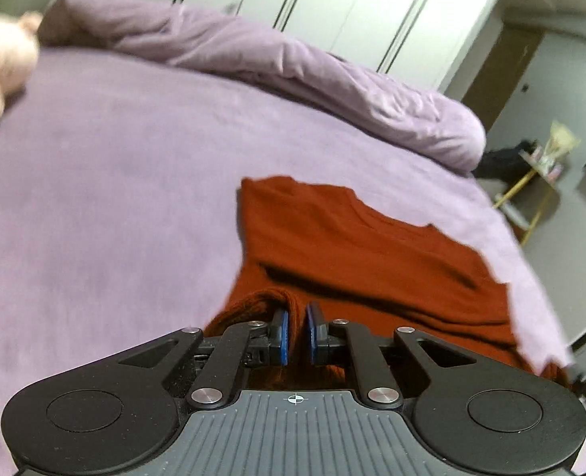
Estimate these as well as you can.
### I'd like the distance from the camera to the rolled purple duvet near (293, 67). [inches]
28.9

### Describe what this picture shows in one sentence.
A black and grey gripper is held over a partly folded rust-red cloth on a bed with purple bedding, with pale panels in the background.

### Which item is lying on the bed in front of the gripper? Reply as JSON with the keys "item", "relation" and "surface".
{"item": "rust-red cloth", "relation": "on", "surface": "bed"}

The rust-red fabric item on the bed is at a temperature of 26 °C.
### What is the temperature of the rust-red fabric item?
26 °C

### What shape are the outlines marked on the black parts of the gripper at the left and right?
They are round, like circles or ovals.

